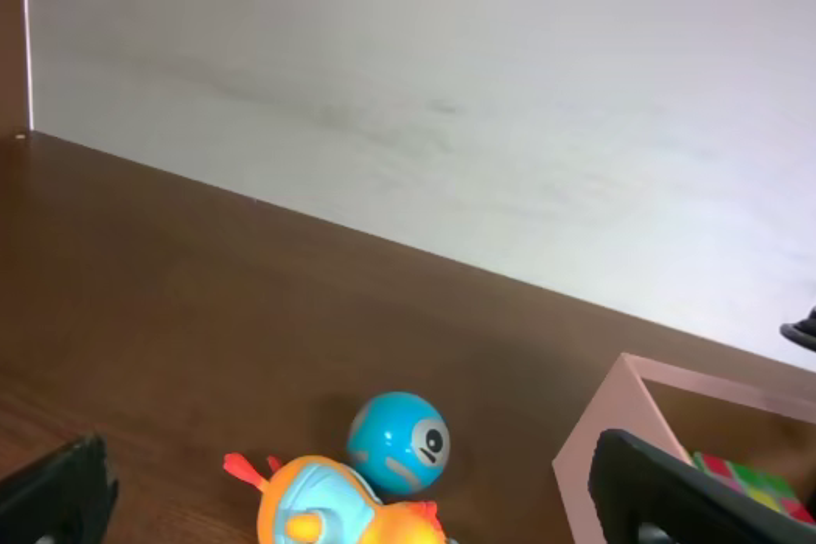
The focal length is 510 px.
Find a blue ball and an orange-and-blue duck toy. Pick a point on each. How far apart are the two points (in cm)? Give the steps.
Blue ball: at (398, 434), depth ≈ 27.1 cm
Orange-and-blue duck toy: at (327, 521), depth ≈ 22.0 cm
Difference in the image plane ≈ 4.2 cm
Depth difference = 27.1 - 22.0 = 5.1 cm
Total distance = √(difference in the image plane² + depth difference²) = √(4.2² + 5.1²) = 6.6 cm
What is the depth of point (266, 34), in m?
0.570
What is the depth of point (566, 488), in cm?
32.9
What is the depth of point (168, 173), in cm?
65.6
